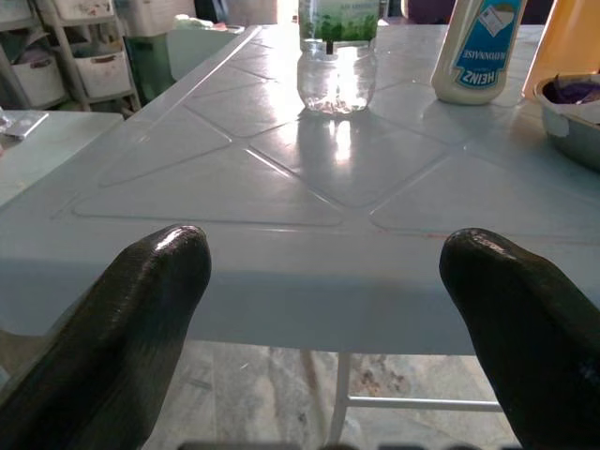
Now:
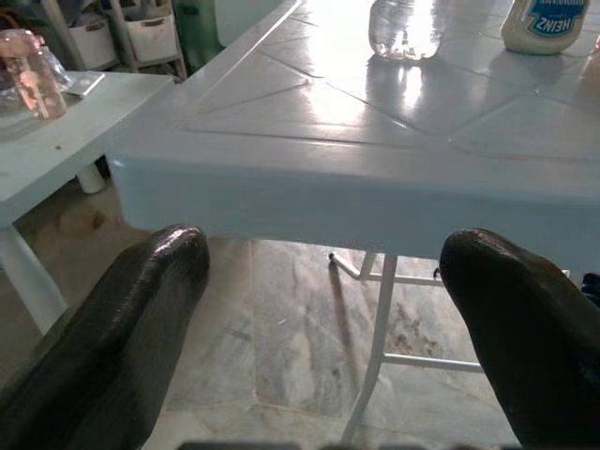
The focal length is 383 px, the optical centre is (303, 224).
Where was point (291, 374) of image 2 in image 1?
[254, 424]
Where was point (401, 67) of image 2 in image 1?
[332, 122]
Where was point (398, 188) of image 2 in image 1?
[305, 286]
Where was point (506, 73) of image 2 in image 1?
[436, 127]
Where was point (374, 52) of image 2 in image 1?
[304, 105]
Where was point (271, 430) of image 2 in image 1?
out of view
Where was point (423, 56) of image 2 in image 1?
[354, 109]
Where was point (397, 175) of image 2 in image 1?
[305, 269]
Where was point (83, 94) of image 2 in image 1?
[23, 135]
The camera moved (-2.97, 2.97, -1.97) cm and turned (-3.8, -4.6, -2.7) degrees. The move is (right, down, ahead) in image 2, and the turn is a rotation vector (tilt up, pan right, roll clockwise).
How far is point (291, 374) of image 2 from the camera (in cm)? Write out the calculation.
In image 1: (254, 424)
Lens distortion: small
Corrected for the turn = (254, 424) rotated by (3.8, 4.6, 2.7) degrees = (278, 390)
Disparity in y = 390 - 374 = 16 px
Pixels from centre = 390 - 224 = 166 px
Depth = (focal length * move down - pixels from centre * move ahead) / disparity = (383 * 2.97 - 166 * (-1.97)) / 16 = (1137.51 - (-327.02)) / 16 = 1464.53 / 16 = 91.5 cm
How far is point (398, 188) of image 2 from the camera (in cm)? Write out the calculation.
In image 1: (305, 286)
Lens distortion: small
Corrected for the turn = (305, 286) rotated by (3.8, 4.6, 2.7) degrees = (333, 261)
Disparity in y = 261 - 188 = 73 px
Pixels from centre = 261 - 224 = 37 px
Depth = (focal length * move down - pixels from centre * move ahead) / disparity = (383 * 2.97 - 37 * (-1.97)) / 73 = (1137.51 - (-72.89)) / 73 = 1210.4 / 73 = 16.6 cm
